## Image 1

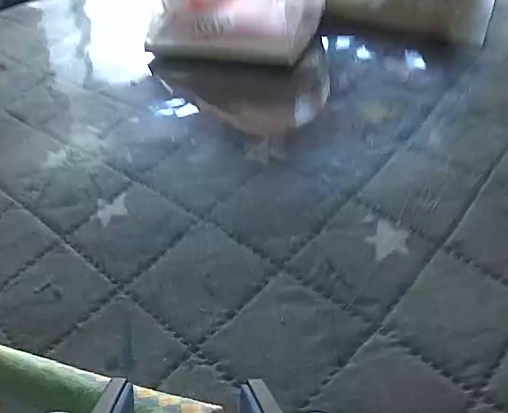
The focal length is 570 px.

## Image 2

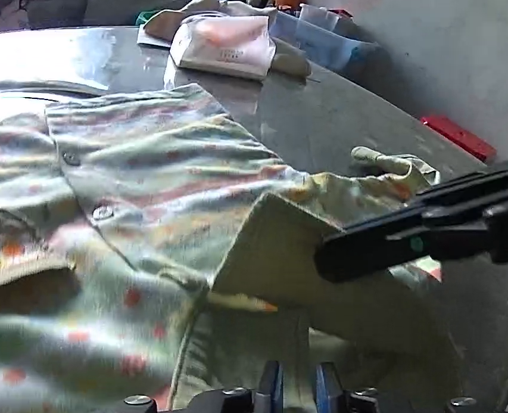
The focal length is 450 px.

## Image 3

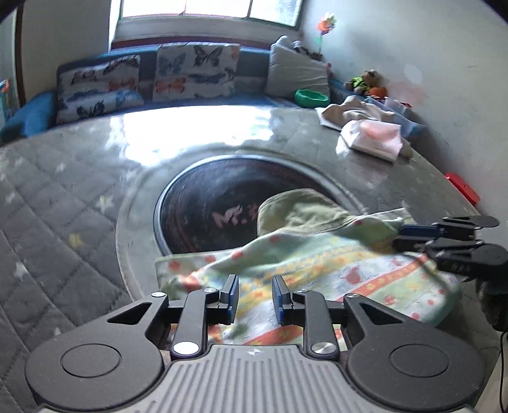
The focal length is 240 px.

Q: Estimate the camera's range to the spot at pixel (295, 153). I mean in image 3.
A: Around 381 mm
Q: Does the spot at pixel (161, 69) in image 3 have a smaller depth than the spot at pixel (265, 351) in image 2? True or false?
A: False
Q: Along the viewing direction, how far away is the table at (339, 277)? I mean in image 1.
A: Around 246 mm
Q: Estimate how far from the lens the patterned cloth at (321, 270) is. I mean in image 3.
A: Around 190 mm
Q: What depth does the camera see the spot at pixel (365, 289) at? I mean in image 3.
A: Around 177 mm
